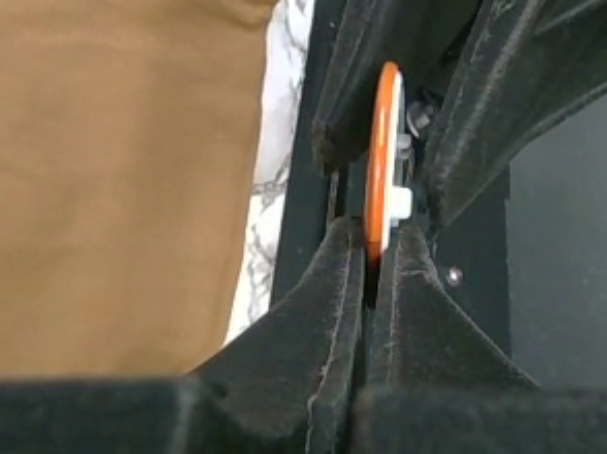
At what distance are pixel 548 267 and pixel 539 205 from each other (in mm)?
45

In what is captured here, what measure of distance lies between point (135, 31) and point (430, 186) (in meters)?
0.302

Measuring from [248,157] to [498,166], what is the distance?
279mm

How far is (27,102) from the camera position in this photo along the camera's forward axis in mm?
362

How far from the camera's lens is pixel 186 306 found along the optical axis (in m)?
0.371

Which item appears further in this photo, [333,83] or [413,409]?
[333,83]

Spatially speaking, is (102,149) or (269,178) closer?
(102,149)

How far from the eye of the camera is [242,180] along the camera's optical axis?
0.413 m

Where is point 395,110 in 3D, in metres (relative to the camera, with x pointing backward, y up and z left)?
(-0.139, 0.020, -0.016)

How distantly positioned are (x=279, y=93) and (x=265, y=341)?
14.45 inches

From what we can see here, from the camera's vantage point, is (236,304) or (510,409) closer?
(510,409)

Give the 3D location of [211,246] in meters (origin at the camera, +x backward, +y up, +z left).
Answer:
(-0.389, -0.008, 0.042)

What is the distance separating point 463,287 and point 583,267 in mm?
122

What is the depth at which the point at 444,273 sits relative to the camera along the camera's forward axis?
0.466 m

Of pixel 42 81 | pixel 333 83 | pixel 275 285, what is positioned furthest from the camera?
pixel 275 285

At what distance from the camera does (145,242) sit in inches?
14.62

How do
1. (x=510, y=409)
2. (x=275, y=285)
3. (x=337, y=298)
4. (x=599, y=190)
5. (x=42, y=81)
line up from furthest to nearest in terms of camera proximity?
(x=599, y=190)
(x=275, y=285)
(x=42, y=81)
(x=337, y=298)
(x=510, y=409)

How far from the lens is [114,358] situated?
346 mm

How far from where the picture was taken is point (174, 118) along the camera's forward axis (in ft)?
1.319

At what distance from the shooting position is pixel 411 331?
93 millimetres

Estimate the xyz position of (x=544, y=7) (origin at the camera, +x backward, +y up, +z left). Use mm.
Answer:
(-138, 39, -43)

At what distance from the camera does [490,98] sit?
13.3 cm
